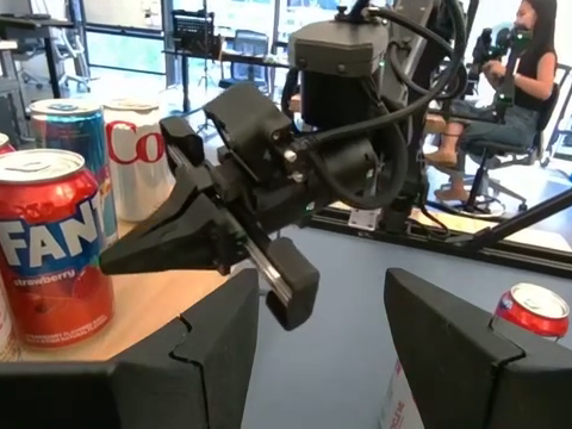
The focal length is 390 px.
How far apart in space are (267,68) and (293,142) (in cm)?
411.7

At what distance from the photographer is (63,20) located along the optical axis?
362.8 centimetres

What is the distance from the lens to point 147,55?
4.704 m

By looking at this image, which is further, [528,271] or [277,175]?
[528,271]

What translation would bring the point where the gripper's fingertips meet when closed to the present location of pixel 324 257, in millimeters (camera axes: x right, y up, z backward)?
(57, -55, -558)

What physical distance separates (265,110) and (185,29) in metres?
4.297

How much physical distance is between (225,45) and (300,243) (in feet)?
12.964

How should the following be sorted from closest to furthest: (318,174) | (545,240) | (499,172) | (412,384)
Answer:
1. (412,384)
2. (318,174)
3. (545,240)
4. (499,172)

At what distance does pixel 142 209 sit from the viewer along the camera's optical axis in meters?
0.414

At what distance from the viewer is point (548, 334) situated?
0.381 metres

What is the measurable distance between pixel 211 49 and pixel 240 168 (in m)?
4.170

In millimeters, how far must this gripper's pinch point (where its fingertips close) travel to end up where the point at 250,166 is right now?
140

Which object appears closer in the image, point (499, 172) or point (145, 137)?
point (145, 137)

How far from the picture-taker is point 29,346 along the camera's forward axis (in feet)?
0.854

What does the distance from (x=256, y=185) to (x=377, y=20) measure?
0.135m

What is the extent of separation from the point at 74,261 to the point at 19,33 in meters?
3.976

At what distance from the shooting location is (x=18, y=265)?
0.761 feet

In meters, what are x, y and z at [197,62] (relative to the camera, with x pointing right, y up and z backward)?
(-1.010, 1.727, -4.383)

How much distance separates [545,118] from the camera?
7.210 ft

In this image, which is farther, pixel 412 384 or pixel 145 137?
pixel 145 137

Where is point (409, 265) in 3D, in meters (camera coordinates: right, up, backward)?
(0.213, -0.088, -0.665)

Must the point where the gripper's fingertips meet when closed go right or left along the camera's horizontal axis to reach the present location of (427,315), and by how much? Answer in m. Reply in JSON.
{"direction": "right", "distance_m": 0.019}

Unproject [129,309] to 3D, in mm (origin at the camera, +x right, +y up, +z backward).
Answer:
(-125, -75, -305)

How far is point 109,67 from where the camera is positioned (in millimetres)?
4897

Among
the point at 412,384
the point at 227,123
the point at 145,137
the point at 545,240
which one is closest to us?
the point at 412,384

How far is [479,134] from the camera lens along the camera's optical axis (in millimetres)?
2177

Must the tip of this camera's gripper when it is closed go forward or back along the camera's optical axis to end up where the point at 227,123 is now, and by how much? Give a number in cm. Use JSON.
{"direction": "forward", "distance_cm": 11.7}
